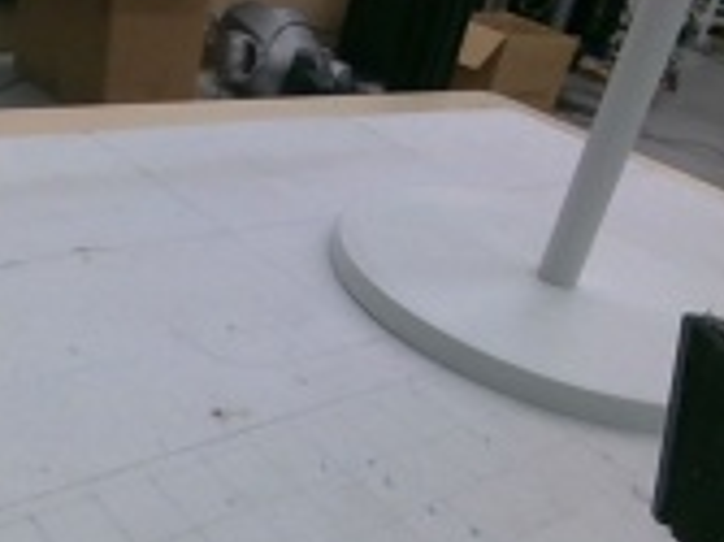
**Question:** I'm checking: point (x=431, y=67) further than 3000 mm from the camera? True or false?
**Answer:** false

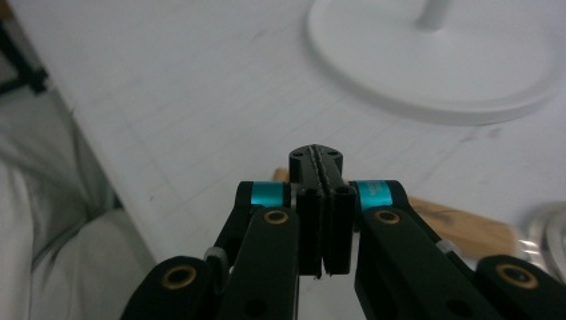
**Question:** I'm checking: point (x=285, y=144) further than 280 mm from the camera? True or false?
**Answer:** false

